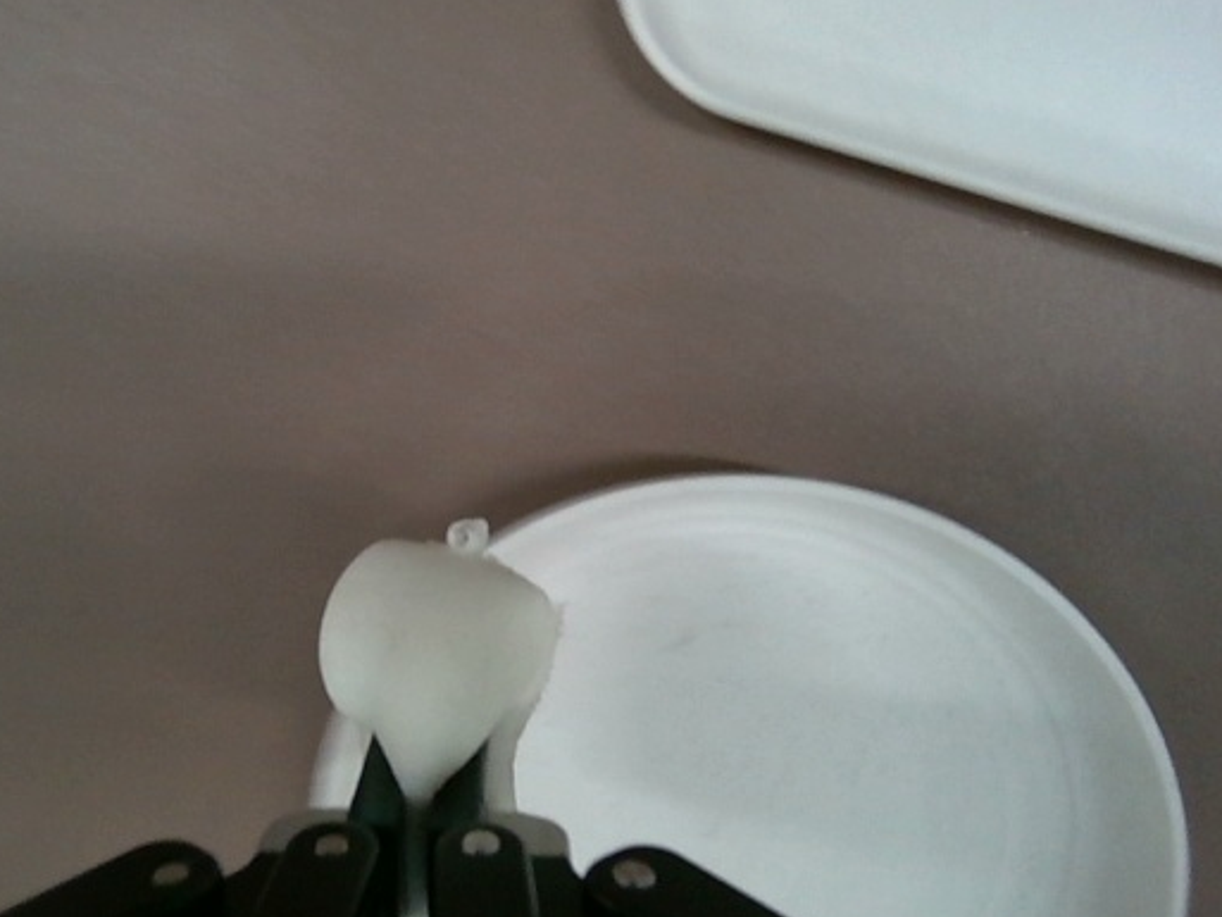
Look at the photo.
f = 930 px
Check whether the small soft white bun at <439, 641> measures more than 2 cm from side to side. Reply YES or NO. YES
What depth would a depth sensor at the camera report for the small soft white bun at <439, 641>? Roughly is fine. Tell me briefly. 15 cm.
Say the depth of the plate at <820, 691>. Roughly is fine. Answer in a sentence. The camera is 23 cm from the plate at <820, 691>.
